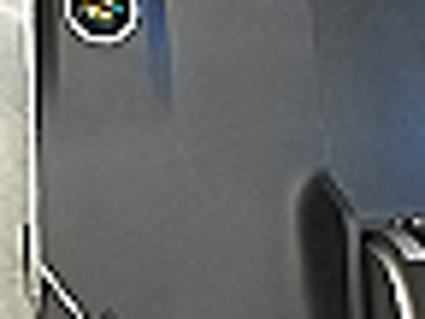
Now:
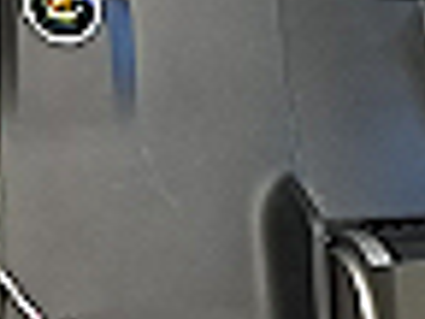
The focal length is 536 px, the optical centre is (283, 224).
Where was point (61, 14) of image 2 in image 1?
[99, 14]
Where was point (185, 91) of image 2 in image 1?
[220, 89]
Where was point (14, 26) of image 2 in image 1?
[55, 26]
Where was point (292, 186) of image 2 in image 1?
[325, 182]
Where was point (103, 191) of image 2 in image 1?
[140, 187]
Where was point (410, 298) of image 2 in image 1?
out of view
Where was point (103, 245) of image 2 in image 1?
[141, 239]
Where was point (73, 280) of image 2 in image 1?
[112, 274]
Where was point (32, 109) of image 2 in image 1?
[72, 106]
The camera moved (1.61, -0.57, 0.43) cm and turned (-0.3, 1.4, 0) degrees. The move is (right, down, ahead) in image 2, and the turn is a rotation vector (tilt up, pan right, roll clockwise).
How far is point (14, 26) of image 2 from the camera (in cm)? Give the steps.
Match in image 1: (55, 26)
Lens distortion: small
Without the rotation = (55, 26) rotated by (0.3, -1.4, 0) degrees = (39, 21)
Parallax in x = 39 - 14 = 25 px
Pixels from centre = 39 - 283 = -244 px
Depth = (focal length · move right - pixels from centre · move ahead) / parallax = (536 · 1.61 - (-244) · 0.43) / 25 = (862.96 - (-104.92)) / 25 = 967.88 / 25 = 38.7 cm
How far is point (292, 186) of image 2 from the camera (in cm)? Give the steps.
Match in image 1: (325, 182)
Lens distortion: small
Without the rotation = (325, 182) rotated by (0.3, -1.4, 0) degrees = (312, 179)
Parallax in x = 312 - 292 = 20 px
Pixels from centre = 312 - 283 = 29 px
Depth = (focal length · move right - pixels from centre · move ahead) / parallax = (536 · 1.61 - 29 · 0.43) / 20 = (862.96 - 12.47) / 20 = 850.49 / 20 = 42.5 cm
